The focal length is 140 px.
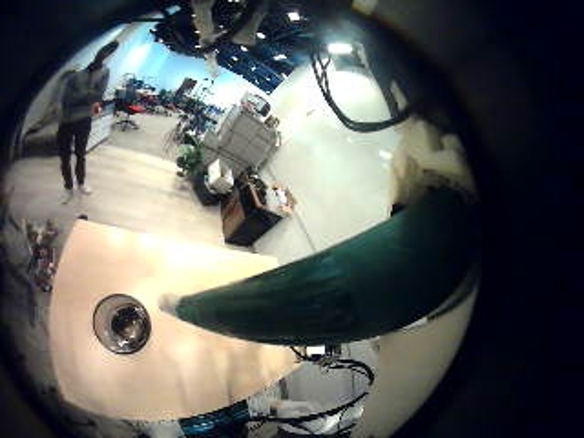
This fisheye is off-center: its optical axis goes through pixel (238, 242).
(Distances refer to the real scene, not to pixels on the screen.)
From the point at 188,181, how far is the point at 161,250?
76.24 inches

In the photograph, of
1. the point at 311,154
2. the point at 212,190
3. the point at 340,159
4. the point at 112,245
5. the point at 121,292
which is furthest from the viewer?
the point at 212,190

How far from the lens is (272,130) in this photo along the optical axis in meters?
1.561

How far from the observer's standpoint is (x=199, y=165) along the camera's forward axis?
184.3cm

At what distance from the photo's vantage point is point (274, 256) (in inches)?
63.59

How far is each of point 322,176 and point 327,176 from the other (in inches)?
2.63

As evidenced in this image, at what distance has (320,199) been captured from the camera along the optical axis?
1.228 meters

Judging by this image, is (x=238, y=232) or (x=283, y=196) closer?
(x=283, y=196)

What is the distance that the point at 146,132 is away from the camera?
2206 millimetres

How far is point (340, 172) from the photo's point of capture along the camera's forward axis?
1049 mm

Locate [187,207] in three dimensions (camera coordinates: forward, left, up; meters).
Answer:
(1.766, 0.692, 0.488)

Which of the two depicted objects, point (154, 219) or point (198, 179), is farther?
point (198, 179)

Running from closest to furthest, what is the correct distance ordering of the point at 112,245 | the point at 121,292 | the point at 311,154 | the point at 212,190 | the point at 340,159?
the point at 121,292
the point at 112,245
the point at 340,159
the point at 311,154
the point at 212,190

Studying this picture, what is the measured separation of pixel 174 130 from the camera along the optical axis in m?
2.469

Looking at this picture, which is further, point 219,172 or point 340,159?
point 219,172

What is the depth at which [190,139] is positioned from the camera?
2.746 m

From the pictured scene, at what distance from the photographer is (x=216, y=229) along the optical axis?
188.7 centimetres

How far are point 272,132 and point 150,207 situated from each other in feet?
6.353

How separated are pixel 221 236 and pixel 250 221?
1.643 feet

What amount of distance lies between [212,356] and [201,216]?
168.4cm

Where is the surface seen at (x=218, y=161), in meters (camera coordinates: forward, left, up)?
(1.735, 0.277, 1.145)

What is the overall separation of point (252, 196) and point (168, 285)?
1.346m

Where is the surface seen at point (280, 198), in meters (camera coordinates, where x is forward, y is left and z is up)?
(1.397, -0.456, 0.485)
